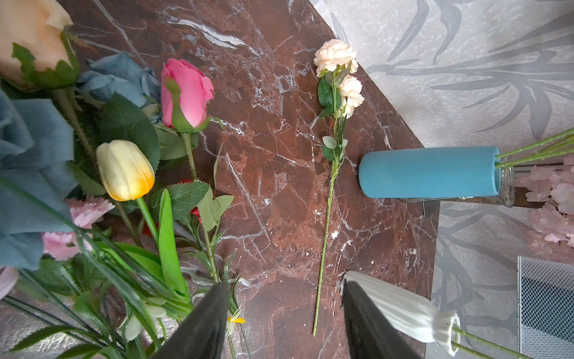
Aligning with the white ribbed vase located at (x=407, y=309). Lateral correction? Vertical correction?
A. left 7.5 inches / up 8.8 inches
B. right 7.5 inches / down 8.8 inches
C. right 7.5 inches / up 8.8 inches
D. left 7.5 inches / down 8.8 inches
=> B
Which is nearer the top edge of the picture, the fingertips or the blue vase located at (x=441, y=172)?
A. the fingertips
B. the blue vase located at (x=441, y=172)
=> B
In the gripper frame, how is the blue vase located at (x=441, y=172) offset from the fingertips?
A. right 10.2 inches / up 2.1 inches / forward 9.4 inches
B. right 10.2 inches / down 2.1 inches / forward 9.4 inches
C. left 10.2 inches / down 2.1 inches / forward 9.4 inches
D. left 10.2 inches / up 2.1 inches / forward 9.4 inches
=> B
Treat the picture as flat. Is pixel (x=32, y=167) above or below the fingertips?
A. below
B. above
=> B
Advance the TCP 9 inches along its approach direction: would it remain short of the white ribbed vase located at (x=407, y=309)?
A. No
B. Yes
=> A
